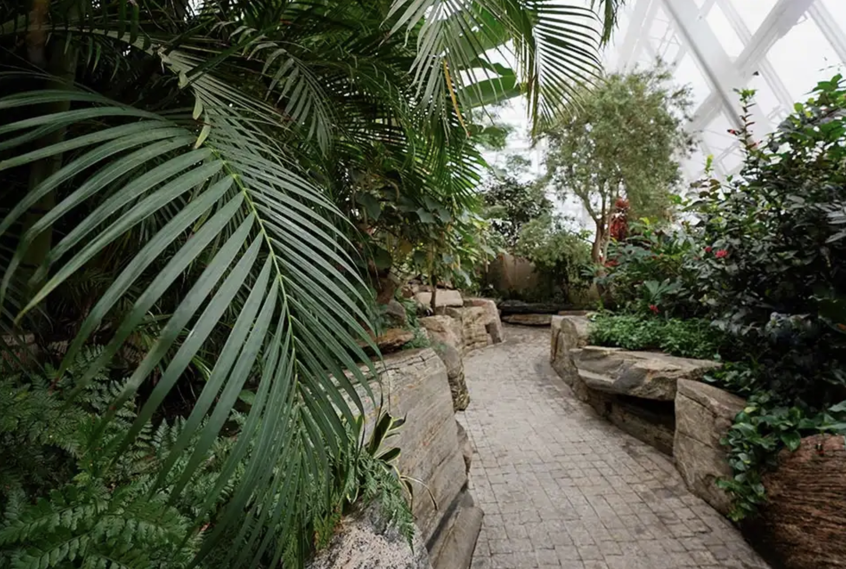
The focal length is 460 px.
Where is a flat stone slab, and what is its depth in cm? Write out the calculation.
Location: (636, 371)
Endpoints: (574, 364), (717, 366)
Span in the image = √((717 - 574)² + (366 - 364)²) = 143 px
Physical span ≈ 111.9 cm
Distance from the camera = focal length × physical span / span in the image = 460 × 111.9 / 143 = 360.0 cm
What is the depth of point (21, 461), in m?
1.401
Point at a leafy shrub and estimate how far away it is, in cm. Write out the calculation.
Location: (657, 335)
Endpoints: (591, 328), (721, 342)
Span in the image = √((721 - 591)² + (342 - 328)²) = 131 px
Physical span ≈ 112.8 cm
Distance from the camera = focal length × physical span / span in the image = 460 × 112.8 / 131 = 396.1 cm
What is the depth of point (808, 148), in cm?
278.9
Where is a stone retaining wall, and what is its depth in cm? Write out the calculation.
Location: (651, 402)
Endpoints: (551, 325), (731, 472)
Span in the image = √((731 - 551)² + (472 - 325)²) = 232 px
Physical span ≈ 173.5 cm
Distance from the camera = focal length × physical span / span in the image = 460 × 173.5 / 232 = 344.0 cm
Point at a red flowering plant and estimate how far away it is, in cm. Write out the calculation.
Location: (651, 271)
Endpoints: (628, 228), (679, 316)
Span in the image = √((679 - 628)² + (316 - 228)²) = 102 px
Physical span ≈ 103.3 cm
Distance from the camera = focal length × physical span / span in the image = 460 × 103.3 / 102 = 465.9 cm
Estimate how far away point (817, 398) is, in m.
2.516
